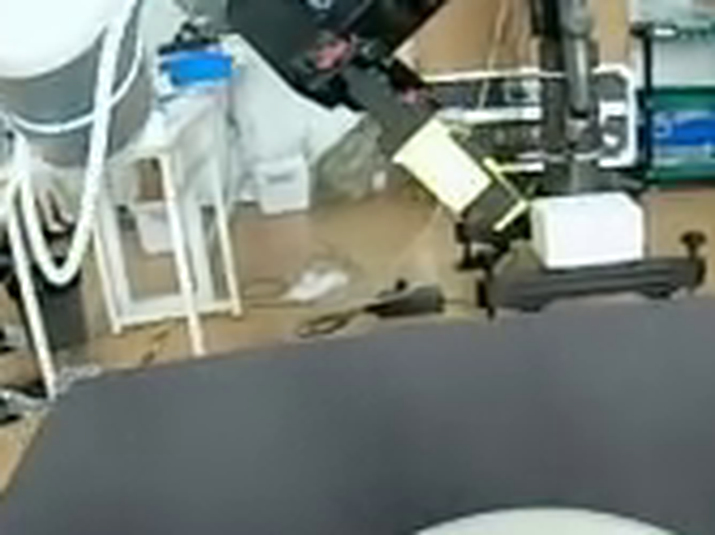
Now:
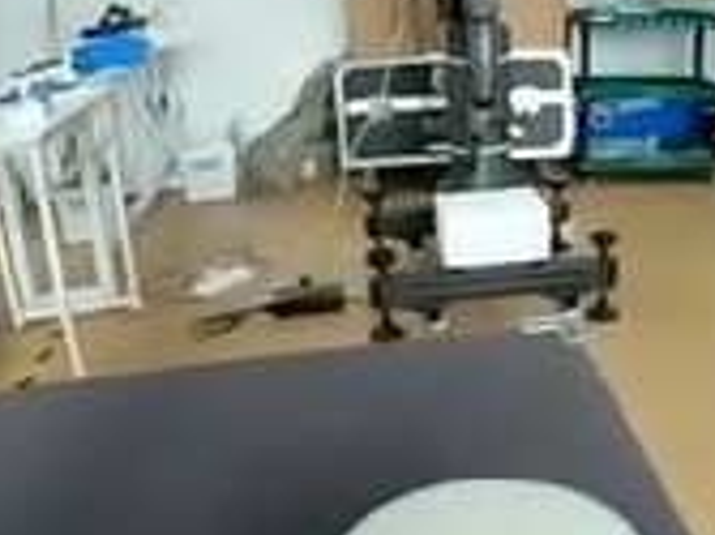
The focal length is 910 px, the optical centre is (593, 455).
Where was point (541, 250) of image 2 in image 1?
[635, 251]
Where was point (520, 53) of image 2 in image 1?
[602, 67]
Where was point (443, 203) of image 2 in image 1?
[542, 207]
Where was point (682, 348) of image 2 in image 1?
out of view
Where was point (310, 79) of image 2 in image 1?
hidden
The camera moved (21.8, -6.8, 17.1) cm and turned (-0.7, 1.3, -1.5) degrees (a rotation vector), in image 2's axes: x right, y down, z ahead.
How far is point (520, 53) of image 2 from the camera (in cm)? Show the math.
Match in image 1: (602, 67)
Lens distortion: too large to triangulate
Depth by eye: about 317.7 cm
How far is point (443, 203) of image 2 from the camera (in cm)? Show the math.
Match in image 1: (542, 207)
Lens distortion: too large to triangulate
Depth by eye: about 232.2 cm
